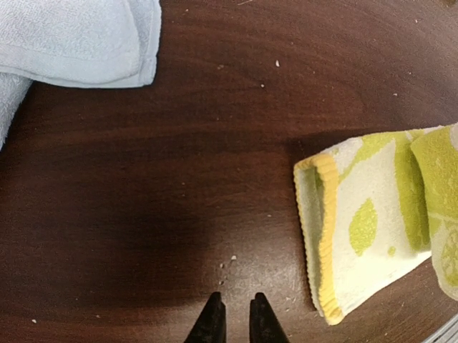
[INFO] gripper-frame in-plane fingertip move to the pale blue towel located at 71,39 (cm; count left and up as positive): (+8.9, +11.6)
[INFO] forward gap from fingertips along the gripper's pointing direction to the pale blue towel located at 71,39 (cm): 5.2
